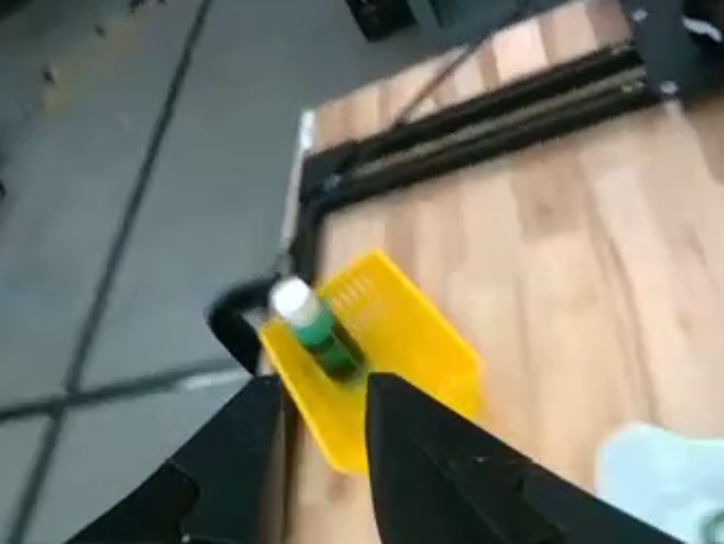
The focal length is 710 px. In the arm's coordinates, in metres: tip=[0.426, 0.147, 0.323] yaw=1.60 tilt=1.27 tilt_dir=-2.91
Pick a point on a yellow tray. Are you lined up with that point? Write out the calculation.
Yellow tray: pixel (377, 351)
Going straight down, the gripper lands: below the picture
Offset right in the picture ≈ -0.110 m
Offset up in the picture ≈ 0.311 m
Picture right, in the arm's axes = (cos(yaw), sin(yaw)) = (cos(1.60), sin(1.60)) = (-0.029, 1.000)
Picture up, in the arm's axes = (-sin(yaw), cos(yaw)) = (-1.000, -0.029)
Move = offset right × picture right + offset up × picture up = -0.110 × (-0.029, 1.000) + 0.311 × (-1.000, -0.029) = (-0.308, -0.119) m
Goal = tip + move = (0.426, 0.147) + (-0.308, -0.119) = (0.118, 0.028) m
Length of the move = √((-0.308)² + (-0.119)²) = 0.330 m
Lined up (within 0.02 m)? 0.330 ≥ 0.02, so no
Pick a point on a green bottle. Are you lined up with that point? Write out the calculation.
Green bottle: pixel (314, 327)
Going straight down, the gripper lands: below the picture
Offset right in the picture ≈ -0.126 m
Offset up in the picture ≈ 0.287 m
Picture right, in the arm's axes = (cos(yaw), sin(yaw)) = (cos(1.60), sin(1.60)) = (-0.029, 1.000)
Picture up, in the arm's axes = (-sin(yaw), cos(yaw)) = (-1.000, -0.029)
Move = offset right × picture right + offset up × picture up = -0.126 × (-0.029, 1.000) + 0.287 × (-1.000, -0.029) = (-0.283, -0.134) m
Goal = tip + move = (0.426, 0.147) + (-0.283, -0.134) = (0.143, 0.013) m
Length of the move = √((-0.283)² + (-0.134)²) = 0.313 m
Lined up (within 0.02 m)? 0.313 ≥ 0.02, so no
